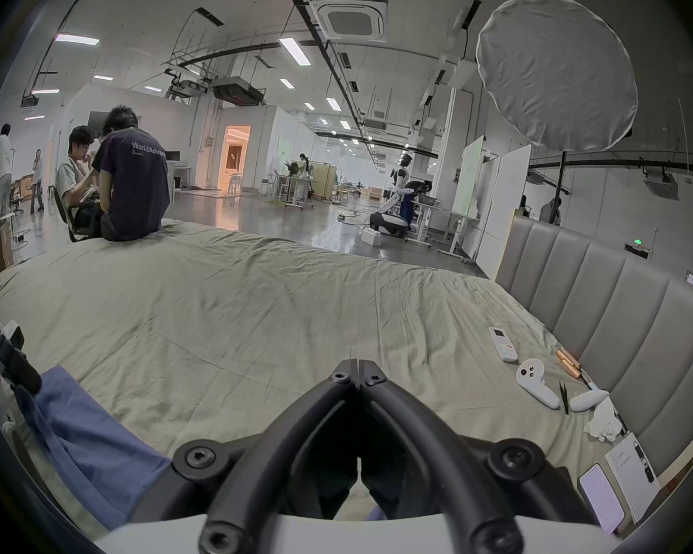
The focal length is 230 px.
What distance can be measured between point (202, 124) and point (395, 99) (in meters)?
6.30

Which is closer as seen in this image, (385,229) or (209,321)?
(209,321)

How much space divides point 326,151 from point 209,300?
7.42 metres

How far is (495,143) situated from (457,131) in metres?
1.40

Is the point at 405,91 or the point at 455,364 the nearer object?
the point at 455,364

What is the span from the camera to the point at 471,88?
4.09 meters

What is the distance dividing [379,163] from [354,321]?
707.5 cm

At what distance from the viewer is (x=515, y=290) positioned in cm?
78.9

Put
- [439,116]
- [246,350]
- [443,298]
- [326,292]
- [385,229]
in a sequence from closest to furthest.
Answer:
[246,350] < [326,292] < [443,298] < [385,229] < [439,116]

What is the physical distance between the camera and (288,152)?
687.9cm

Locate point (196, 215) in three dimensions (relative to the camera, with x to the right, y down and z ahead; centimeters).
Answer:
(-271.7, -105.2, 348.4)

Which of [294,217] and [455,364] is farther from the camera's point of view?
[294,217]

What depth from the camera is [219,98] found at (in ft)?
15.97

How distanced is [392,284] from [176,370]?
668mm

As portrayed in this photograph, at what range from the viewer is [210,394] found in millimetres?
273

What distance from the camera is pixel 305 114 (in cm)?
661.7

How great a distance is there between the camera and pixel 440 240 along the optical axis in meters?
4.57

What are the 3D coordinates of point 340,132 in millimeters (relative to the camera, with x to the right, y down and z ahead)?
(-273, -4777, 6639)

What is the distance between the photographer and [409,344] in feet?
1.57

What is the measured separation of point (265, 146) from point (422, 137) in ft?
16.20

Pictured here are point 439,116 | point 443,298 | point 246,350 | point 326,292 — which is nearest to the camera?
point 246,350

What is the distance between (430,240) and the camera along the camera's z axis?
450.1 cm

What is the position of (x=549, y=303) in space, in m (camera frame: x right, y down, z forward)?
(0.691, 0.104, 0.580)
